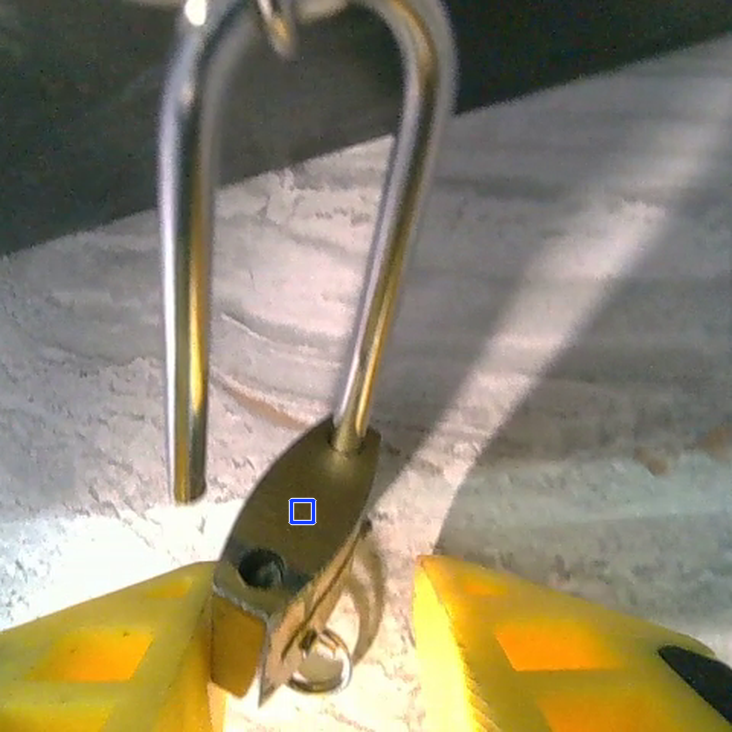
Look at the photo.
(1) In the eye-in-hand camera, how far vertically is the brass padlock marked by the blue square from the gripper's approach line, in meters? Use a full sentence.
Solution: From the hand camera's perspective, the brass padlock marked by the blue square is offset from the gripper centerline by 0.021 m up.
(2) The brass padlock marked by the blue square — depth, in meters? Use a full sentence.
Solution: From where the picture was taken, the brass padlock marked by the blue square is about 0.078 m away.
